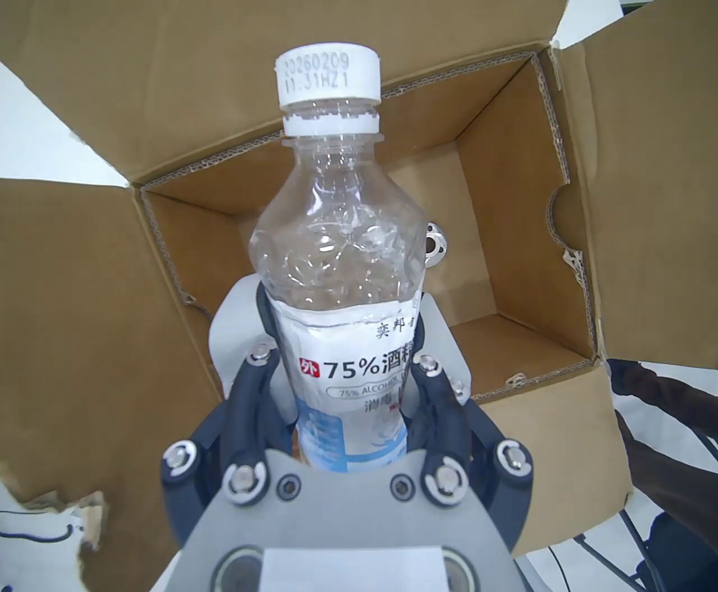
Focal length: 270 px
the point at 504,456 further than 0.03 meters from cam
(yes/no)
Yes.
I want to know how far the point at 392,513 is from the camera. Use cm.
Roughly 5.4 centimeters from the viewpoint.
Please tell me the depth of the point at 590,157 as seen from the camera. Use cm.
17.4 centimeters or so.
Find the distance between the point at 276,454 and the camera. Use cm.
The camera is 6.3 centimeters from the point at 276,454.
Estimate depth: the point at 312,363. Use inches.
Around 3.7 inches.
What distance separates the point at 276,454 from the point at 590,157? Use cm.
I'd say 25.5 centimeters.
